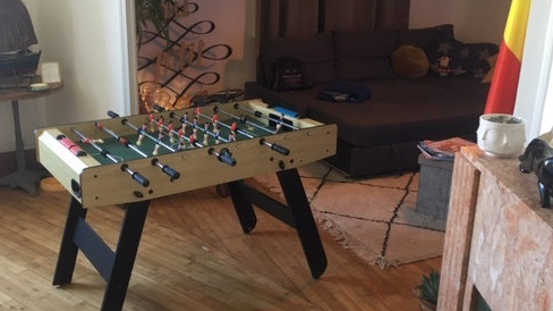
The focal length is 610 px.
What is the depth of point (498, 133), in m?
1.41
